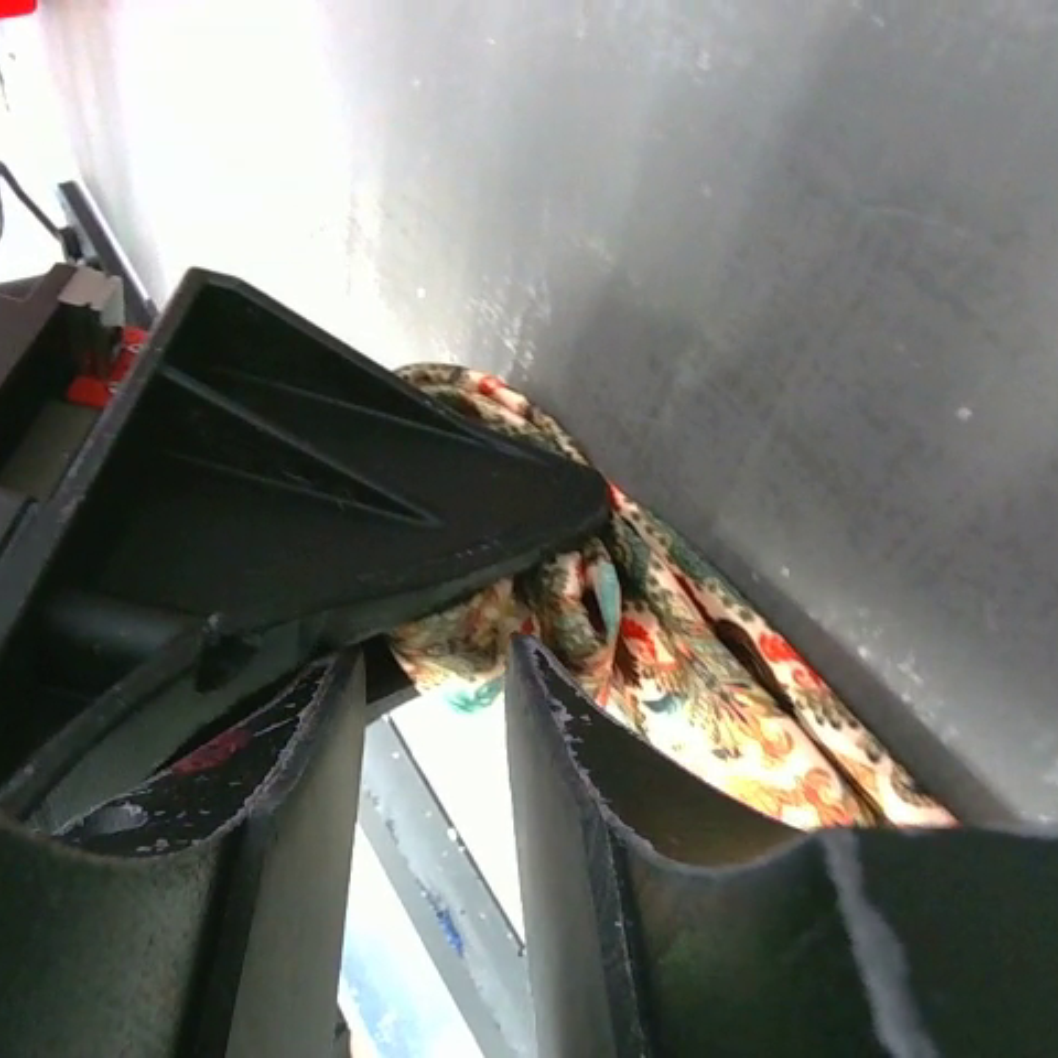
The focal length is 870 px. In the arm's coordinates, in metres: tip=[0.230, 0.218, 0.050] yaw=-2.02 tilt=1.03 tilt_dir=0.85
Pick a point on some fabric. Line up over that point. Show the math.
Fabric: pixel (664, 644)
Where the gripper would land: (434, 653)
Error right in the image ≈ 0.021 m
Error up in the image ≈ 0.002 m
Image right, in the arm's axes = (cos(yaw), sin(yaw)) = (cos(-2.02), sin(-2.02)) = (-0.434, -0.901)
Image up, in the arm's axes = (-sin(yaw), cos(yaw)) = (0.901, -0.434)
Move = error right × image right + error up × image up = 0.021 × (-0.434, -0.901) + 0.002 × (0.901, -0.434) = (-0.007, -0.020) m
Target = tip + move = (0.230, 0.218) + (-0.007, -0.020) = (0.223, 0.198) m
Length of the move = √((-0.007)² + (-0.020)²) = 0.021 m
Lined up already (within 0.02 m)? 0.021 ≥ 0.02, so no
